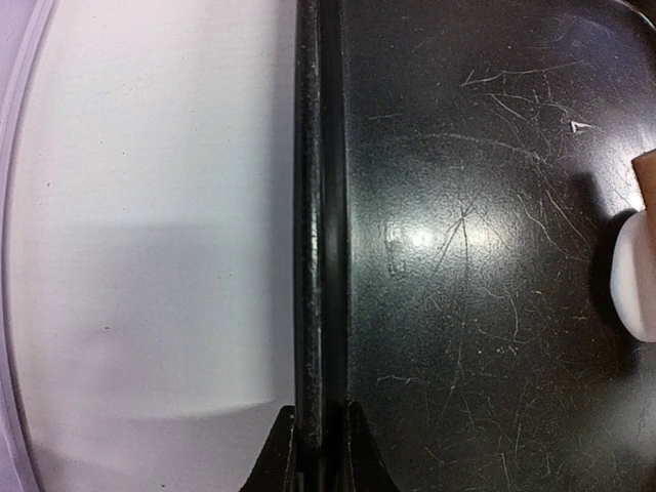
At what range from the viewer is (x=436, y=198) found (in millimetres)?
103

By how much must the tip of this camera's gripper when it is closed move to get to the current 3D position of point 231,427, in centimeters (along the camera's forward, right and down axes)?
(0.2, -2.6, 0.5)

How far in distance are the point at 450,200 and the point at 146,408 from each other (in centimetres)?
11.8

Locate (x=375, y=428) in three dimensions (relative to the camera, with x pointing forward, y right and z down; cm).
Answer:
(9.5, 1.8, 5.8)

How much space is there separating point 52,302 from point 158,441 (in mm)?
59

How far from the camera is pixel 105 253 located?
0.097m

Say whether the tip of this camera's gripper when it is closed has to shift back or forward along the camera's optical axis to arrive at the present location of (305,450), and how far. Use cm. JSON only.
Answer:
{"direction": "back", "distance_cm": 2.3}

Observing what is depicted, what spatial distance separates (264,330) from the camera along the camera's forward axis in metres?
0.097

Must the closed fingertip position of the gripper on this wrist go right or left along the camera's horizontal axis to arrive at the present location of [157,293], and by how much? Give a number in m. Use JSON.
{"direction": "left", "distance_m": 0.048}

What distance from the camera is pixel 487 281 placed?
3.98 inches

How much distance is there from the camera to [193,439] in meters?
0.094

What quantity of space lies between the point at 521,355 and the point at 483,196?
5.5 centimetres

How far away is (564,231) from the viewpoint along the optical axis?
104mm

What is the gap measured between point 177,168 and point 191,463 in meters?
0.096

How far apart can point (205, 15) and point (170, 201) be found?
70mm

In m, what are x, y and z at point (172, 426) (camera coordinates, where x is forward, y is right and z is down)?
(0.094, -0.046, 0.060)

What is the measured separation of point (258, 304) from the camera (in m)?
0.098

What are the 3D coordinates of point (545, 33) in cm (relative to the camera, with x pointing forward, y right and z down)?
(11.0, 9.9, -9.0)

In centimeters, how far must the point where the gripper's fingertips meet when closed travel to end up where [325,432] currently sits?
1.8

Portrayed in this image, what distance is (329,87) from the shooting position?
9.9cm

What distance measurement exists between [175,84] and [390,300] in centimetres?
9.8

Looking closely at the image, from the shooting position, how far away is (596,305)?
0.333 ft
